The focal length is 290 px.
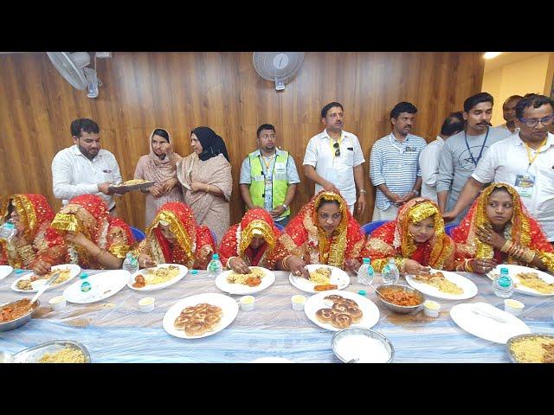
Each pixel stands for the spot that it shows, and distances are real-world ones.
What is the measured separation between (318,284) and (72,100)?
4698mm

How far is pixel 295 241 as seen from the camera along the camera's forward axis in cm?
246

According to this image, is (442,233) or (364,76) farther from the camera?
(364,76)

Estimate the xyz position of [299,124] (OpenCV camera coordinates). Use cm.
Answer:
(33, -123, 429)

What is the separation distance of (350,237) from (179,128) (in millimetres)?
3188

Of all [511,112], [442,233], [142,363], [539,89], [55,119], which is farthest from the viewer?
[539,89]

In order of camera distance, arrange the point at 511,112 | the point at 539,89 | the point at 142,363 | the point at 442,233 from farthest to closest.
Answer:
the point at 539,89, the point at 511,112, the point at 442,233, the point at 142,363

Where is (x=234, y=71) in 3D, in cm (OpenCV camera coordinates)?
(-61, -195, 416)

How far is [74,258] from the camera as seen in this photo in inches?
97.3

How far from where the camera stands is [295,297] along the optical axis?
170 centimetres

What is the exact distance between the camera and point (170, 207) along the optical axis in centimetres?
240

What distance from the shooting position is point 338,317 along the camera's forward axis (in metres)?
1.55

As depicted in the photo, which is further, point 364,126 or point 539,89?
point 539,89

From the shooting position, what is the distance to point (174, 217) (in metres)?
2.30

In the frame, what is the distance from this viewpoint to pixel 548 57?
5.59 metres

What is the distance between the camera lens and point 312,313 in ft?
5.25

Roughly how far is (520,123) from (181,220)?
120 inches

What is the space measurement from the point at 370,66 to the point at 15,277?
4.56 meters

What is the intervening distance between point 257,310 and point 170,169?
2.80m

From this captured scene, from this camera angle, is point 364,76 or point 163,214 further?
point 364,76

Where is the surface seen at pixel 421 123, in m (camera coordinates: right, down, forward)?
(2.14, -1.24, 4.29)

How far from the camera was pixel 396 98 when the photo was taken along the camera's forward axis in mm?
4199

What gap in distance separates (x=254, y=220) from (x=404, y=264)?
3.75 ft
